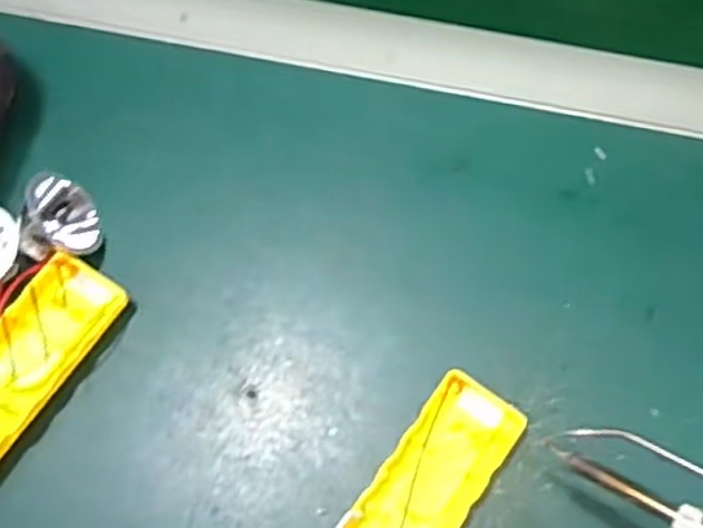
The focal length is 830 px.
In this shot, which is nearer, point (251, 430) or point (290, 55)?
point (251, 430)

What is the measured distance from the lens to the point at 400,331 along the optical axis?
40.8 centimetres

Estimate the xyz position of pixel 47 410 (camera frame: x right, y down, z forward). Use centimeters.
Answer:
(-14.0, 6.8, 39.9)

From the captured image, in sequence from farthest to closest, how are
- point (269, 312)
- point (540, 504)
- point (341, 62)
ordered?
point (341, 62)
point (269, 312)
point (540, 504)

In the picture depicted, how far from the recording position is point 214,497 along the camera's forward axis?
390mm

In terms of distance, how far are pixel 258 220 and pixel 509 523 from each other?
196 millimetres

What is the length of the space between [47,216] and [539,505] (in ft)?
0.891

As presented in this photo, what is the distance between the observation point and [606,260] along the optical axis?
0.412 meters

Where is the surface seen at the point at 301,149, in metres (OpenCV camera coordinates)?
(-0.027, -0.062, 0.448)

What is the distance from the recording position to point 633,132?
1.426 ft

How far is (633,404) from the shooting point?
39.1cm

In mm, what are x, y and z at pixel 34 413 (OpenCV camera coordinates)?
(-144, 68, 392)

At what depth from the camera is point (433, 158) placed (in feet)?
1.436

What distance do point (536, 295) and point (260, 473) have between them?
15.8cm

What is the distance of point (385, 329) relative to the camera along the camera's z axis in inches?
16.12

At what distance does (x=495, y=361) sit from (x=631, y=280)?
0.081 metres

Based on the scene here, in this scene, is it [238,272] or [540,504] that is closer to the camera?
[540,504]

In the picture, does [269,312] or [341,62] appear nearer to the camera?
[269,312]

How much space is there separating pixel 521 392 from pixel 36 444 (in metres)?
0.228

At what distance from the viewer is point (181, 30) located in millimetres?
464

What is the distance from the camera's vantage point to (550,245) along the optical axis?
1.371 ft

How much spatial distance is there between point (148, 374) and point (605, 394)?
22.1cm

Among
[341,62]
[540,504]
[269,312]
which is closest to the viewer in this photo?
[540,504]
